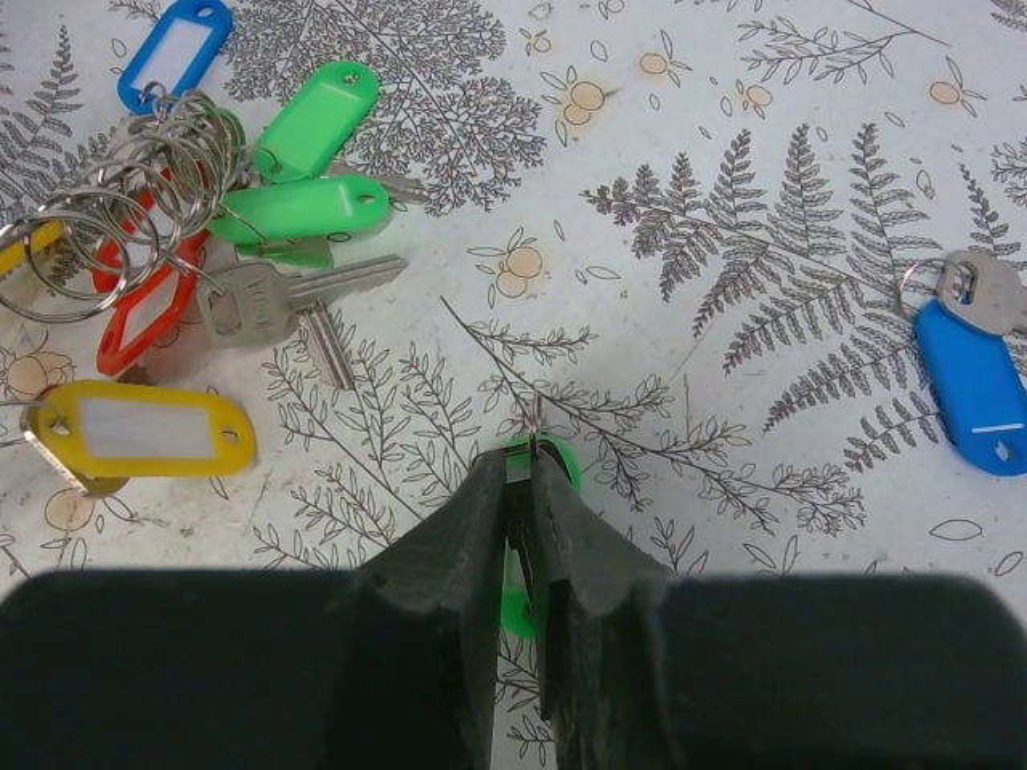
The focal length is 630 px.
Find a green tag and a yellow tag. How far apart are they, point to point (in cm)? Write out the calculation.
Green tag: at (326, 111), depth ≈ 18.7 cm
Yellow tag: at (108, 429), depth ≈ 13.1 cm
Gap in the image plane ≈ 9.6 cm
Depth gap = 18.7 − 13.1 = 5.6 cm
Total distance = √(gap in the image plane² + depth gap²) = √(9.6² + 5.6²) = 11.1 cm
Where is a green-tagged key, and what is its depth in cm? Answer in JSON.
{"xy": [337, 204], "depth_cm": 17.4}
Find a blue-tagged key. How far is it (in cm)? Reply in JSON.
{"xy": [180, 48], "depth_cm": 19.9}
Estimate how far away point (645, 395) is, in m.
0.16
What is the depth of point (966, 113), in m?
0.19
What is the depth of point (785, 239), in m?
0.17
